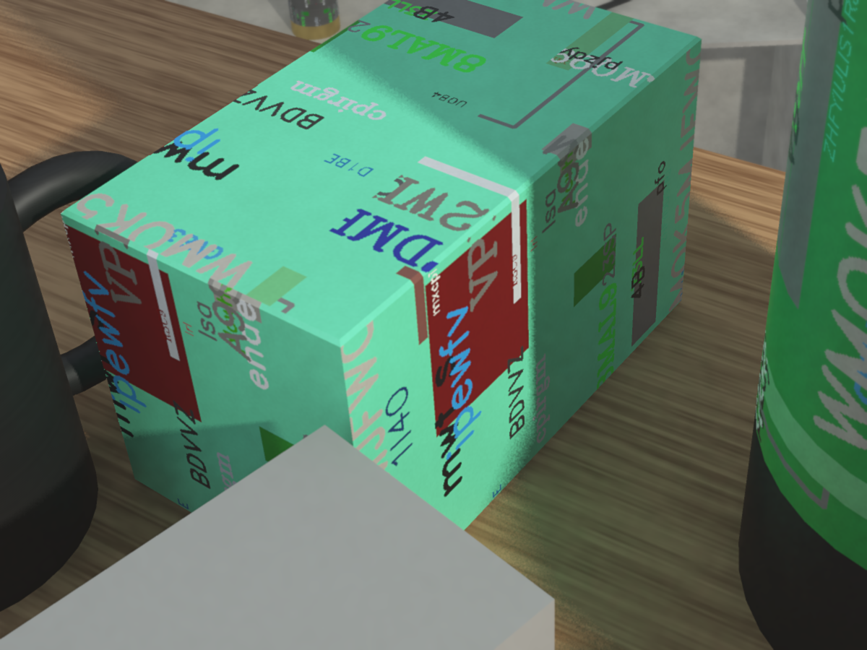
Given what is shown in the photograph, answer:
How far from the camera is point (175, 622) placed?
212 mm

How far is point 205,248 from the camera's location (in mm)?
255

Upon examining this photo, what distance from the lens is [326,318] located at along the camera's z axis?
0.780 ft

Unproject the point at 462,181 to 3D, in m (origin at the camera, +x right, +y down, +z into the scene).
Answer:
(0.005, -0.027, 0.267)

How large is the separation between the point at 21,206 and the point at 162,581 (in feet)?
0.322

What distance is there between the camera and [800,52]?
4.794ft

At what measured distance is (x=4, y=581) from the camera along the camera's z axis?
0.937ft

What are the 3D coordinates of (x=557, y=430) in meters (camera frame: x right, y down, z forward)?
(0.028, 0.024, 0.319)

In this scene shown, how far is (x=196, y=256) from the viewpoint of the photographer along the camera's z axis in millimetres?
254

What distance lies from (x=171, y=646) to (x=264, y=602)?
0.015 meters

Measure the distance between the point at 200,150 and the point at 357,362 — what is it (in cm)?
6.8

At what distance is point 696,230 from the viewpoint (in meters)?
0.376

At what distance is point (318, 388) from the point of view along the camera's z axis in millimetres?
245

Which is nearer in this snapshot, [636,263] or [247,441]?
[247,441]

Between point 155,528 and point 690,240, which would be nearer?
point 155,528

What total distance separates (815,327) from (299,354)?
0.284ft

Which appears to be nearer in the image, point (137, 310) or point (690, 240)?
point (137, 310)

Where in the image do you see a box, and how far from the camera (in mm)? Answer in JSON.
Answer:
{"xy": [398, 248], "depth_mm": 252}
